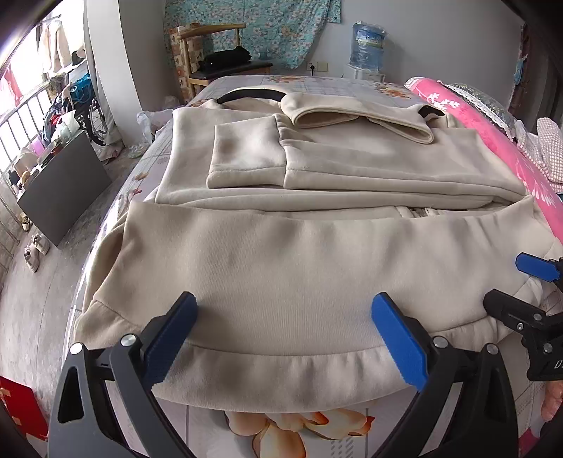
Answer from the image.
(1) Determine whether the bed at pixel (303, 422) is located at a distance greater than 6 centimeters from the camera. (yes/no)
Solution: Yes
